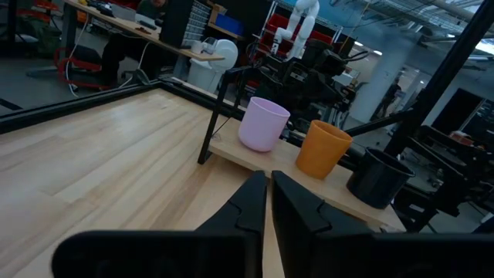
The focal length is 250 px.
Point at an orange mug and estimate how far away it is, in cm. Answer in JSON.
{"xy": [326, 143], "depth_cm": 48.2}
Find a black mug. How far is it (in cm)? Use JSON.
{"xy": [376, 181], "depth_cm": 49.6}
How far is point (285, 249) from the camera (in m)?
0.086
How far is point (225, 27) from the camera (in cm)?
355.4
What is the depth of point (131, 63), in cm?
297.0
